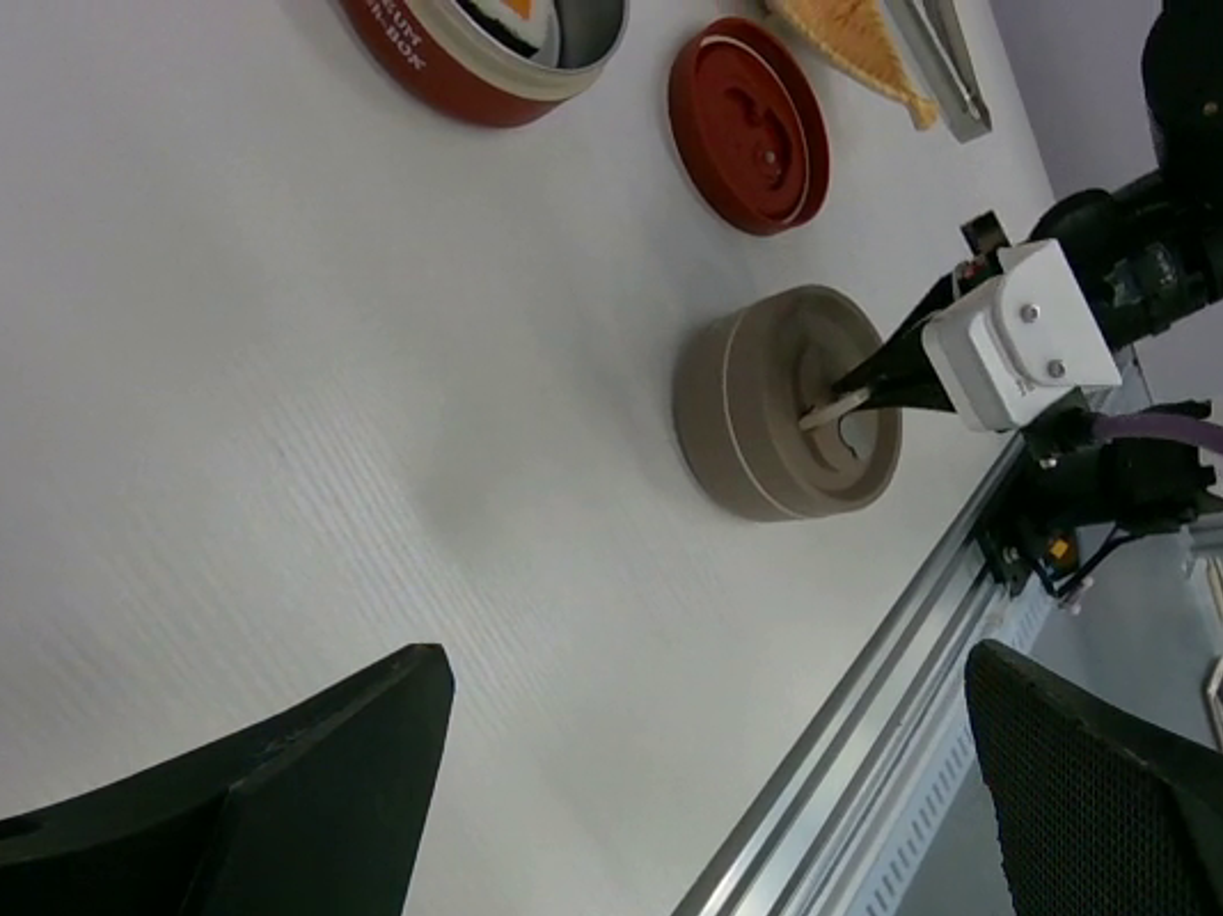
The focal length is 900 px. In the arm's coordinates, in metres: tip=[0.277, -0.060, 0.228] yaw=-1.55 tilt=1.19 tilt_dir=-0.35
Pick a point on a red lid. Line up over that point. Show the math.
Red lid: pixel (752, 138)
Where the gripper would land: (279, 687)
Gap right in the image ≈ 0.232 m
Gap up in the image ≈ 0.316 m
Image right, in the arm's axes = (cos(yaw), sin(yaw)) = (cos(-1.55), sin(-1.55)) = (0.021, -1.000)
Image up, in the arm's axes = (-sin(yaw), cos(yaw)) = (1.000, 0.021)
Move = gap right · image right + gap up · image up = 0.232 · (0.021, -1.000) + 0.316 · (1.000, 0.021) = (0.321, -0.225) m
New position = tip + move = (0.277, -0.060) + (0.321, -0.225) = (0.598, -0.285) m
Length of the move = √(0.321² + (-0.225)²) = 0.392 m
Lined up before the move (within 0.02 m)? 0.392 ≥ 0.02, so no
